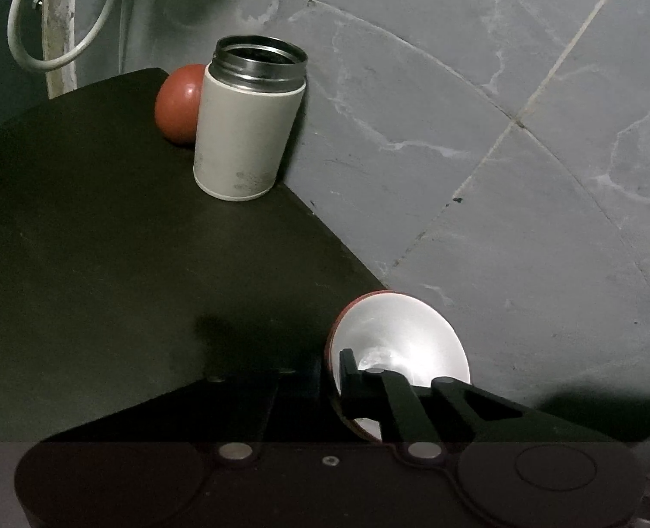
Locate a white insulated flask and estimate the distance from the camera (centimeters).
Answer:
(246, 130), 18.7 centimeters

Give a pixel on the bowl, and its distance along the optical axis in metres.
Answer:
[396, 345], 0.193 metres

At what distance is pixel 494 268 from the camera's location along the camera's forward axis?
0.562 feet

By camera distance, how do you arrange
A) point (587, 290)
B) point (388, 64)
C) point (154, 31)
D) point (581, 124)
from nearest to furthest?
point (581, 124), point (587, 290), point (388, 64), point (154, 31)

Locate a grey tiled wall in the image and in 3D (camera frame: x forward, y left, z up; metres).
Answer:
[520,165], at (0.135, -0.098, 0.051)

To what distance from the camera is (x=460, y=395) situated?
8.5cm

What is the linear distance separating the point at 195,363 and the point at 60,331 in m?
0.090

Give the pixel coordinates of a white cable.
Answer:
(40, 65)

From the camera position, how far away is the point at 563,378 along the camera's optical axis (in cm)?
16.0

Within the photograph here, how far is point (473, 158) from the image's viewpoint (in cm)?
15.2

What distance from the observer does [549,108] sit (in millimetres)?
110

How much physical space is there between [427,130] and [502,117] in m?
0.045

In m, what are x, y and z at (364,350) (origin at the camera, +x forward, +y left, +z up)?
(0.185, -0.023, -0.051)

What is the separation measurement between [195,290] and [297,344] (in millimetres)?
71

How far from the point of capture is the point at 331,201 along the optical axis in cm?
24.2

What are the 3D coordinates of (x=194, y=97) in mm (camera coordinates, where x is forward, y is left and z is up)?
(206, 98, 127)

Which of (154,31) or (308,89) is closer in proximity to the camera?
(308,89)

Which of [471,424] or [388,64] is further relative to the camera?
[388,64]

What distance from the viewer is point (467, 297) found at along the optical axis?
0.195 meters

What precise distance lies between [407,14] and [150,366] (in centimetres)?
23.7

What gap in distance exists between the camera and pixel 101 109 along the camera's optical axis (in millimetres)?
247
